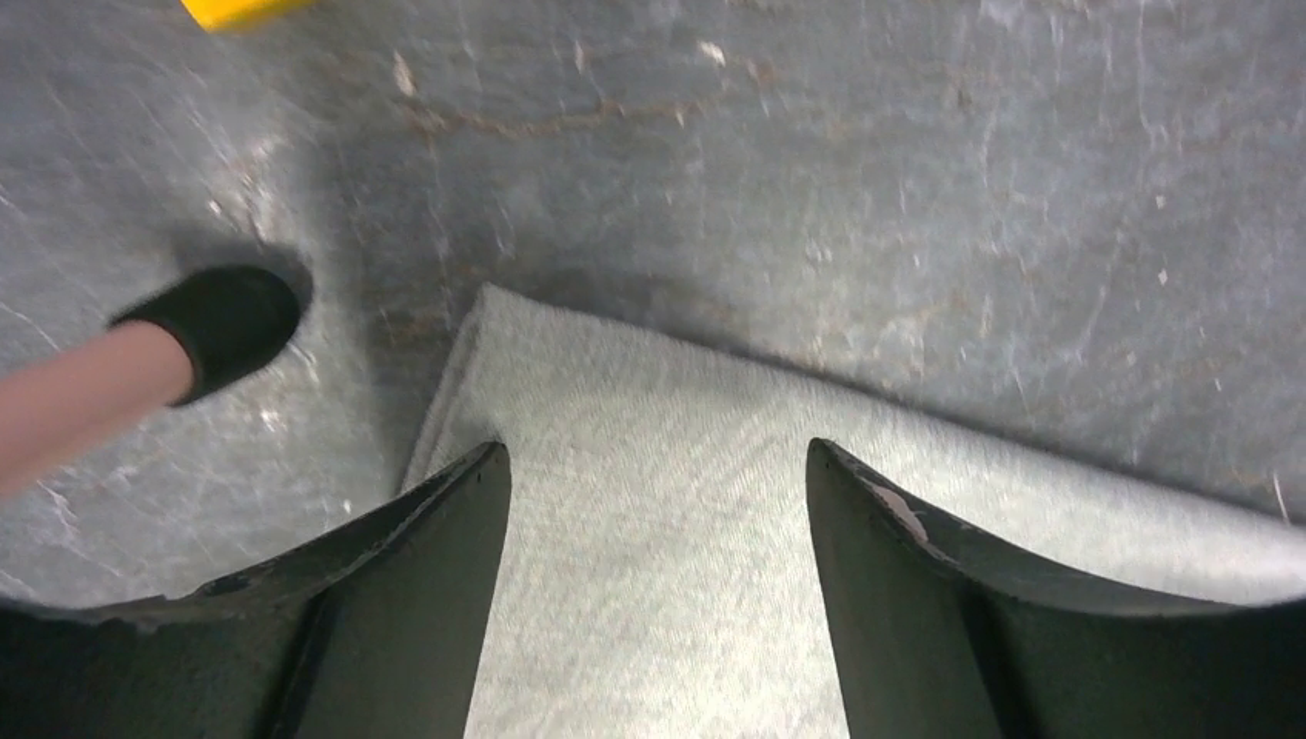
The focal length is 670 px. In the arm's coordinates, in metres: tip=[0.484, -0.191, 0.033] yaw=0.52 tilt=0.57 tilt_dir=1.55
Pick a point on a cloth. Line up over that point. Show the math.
Cloth: at (659, 638)
Spot straight below the gripper: (635, 425)
Error right in the image ≈ 0.007 m
Error up in the image ≈ -0.073 m
Image right, in the arm's axes = (cos(yaw), sin(yaw)) = (cos(0.52), sin(0.52)) = (0.868, 0.497)
Image up, in the arm's axes = (-sin(yaw), cos(yaw)) = (-0.497, 0.868)
Move = error right * image right + error up * image up = 0.007 * (0.868, 0.497) + (-0.073) * (-0.497, 0.868) = (0.042, -0.060) m
Target = tip + move = (0.484, -0.191) + (0.042, -0.060) = (0.526, -0.251) m
Length of the move = sqrt(0.042^2 + (-0.060)^2) = 0.073 m
Lined up before the move (within 0.02 m)? 0.073 >= 0.02, so no
